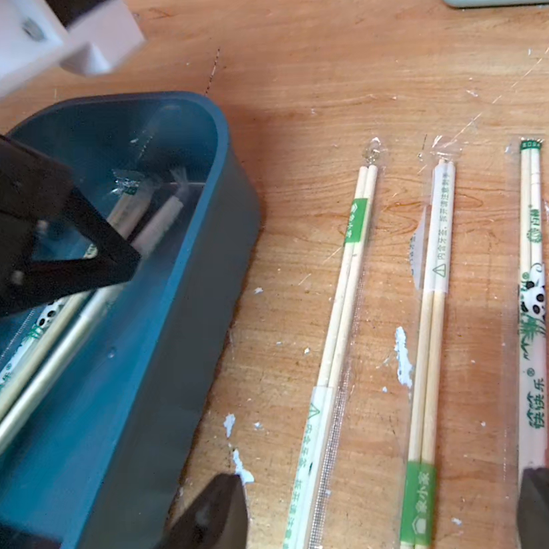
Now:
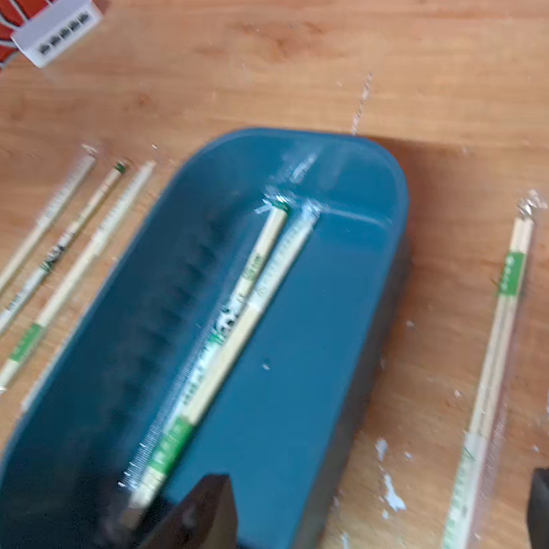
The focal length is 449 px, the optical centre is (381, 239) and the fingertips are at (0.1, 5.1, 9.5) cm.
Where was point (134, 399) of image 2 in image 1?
out of view
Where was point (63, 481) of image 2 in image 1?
out of view
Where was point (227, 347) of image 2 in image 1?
[43, 340]
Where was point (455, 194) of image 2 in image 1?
[304, 154]
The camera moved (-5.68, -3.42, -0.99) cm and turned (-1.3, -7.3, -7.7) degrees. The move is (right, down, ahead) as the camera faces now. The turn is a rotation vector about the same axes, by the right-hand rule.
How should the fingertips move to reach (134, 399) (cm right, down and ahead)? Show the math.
In image 1: out of view, so can't triangulate
Depth: about 28.1 cm
Right of the camera: about -15.5 cm
Down from the camera: about 9.4 cm
Offset = (right, down, depth) - fingertips = (-15.5, 9.4, 28.1) - (0.1, 5.1, 9.5) = (-15.6, 4.3, 18.6) cm
Between the fingers? no
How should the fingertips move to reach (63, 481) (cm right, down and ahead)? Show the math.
In image 1: out of view, so can't triangulate
Depth: about 24.6 cm
Right of the camera: about -17.5 cm
Down from the camera: about 12.5 cm
Offset = (right, down, depth) - fingertips = (-17.5, 12.5, 24.6) - (0.1, 5.1, 9.5) = (-17.6, 7.4, 15.1) cm
Between the fingers? no
